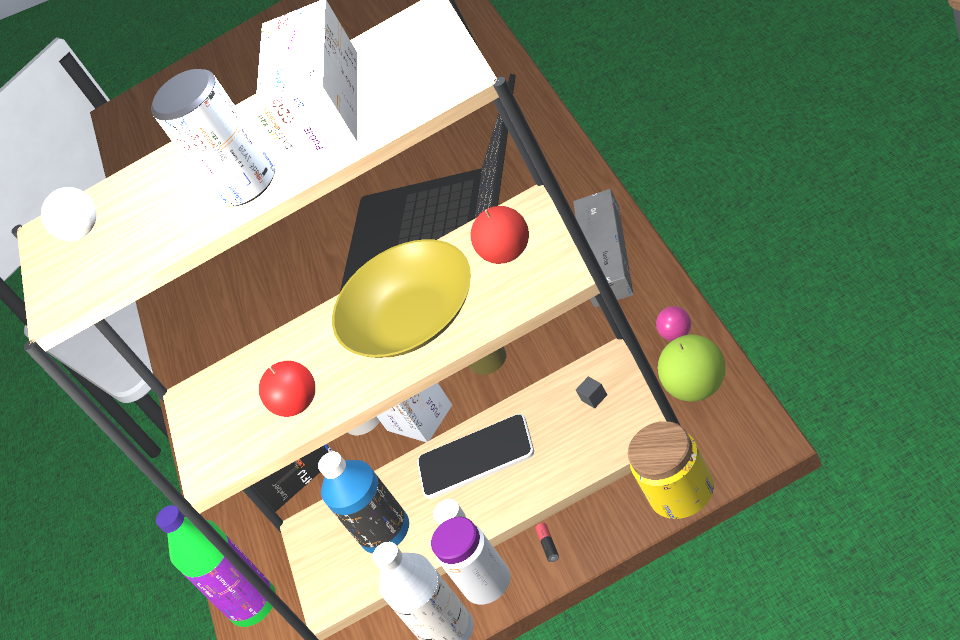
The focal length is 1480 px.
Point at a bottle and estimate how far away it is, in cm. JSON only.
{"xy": [362, 502], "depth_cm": 175.0}
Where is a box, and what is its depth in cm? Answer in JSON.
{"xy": [307, 83], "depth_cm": 135.8}
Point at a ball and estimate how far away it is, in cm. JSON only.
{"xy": [673, 323], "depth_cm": 184.1}
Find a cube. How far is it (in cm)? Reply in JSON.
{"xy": [591, 392], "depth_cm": 181.9}
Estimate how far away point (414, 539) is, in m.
1.812
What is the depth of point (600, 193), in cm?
205.3
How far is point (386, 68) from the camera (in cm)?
145.6
